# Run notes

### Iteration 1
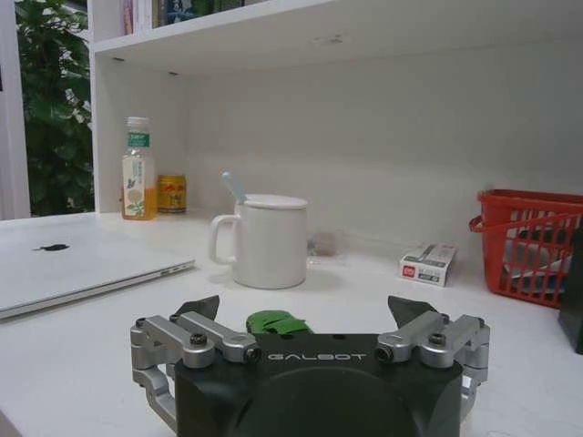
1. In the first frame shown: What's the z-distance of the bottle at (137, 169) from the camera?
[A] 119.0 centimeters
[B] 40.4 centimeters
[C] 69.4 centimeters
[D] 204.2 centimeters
[C]

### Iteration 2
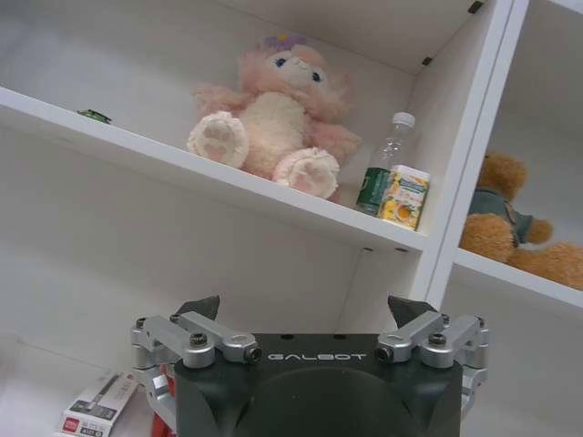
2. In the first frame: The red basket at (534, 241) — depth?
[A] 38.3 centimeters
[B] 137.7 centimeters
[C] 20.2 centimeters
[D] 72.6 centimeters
[A]

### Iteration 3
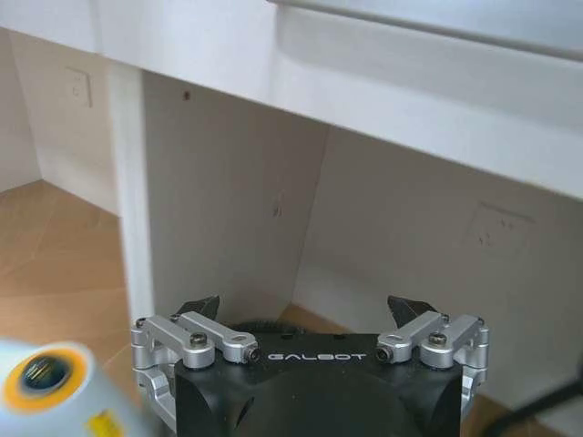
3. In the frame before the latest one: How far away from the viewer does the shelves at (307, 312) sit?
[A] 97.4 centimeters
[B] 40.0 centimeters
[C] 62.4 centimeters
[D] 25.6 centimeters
[C]

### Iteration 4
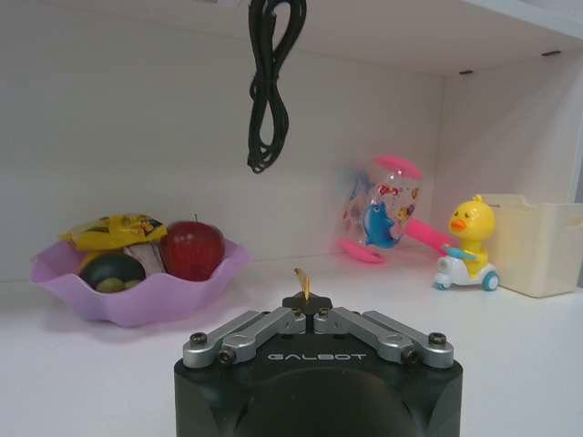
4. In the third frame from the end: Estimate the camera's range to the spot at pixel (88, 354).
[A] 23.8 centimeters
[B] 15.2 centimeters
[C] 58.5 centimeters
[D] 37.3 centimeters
[C]
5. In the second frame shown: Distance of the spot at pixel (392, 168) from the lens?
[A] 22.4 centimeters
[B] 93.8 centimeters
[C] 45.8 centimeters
[C]
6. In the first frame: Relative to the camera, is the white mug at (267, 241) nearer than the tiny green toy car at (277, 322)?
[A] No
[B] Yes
[A]
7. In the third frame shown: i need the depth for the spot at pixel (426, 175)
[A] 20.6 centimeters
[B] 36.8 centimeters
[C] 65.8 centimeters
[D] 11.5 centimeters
[C]
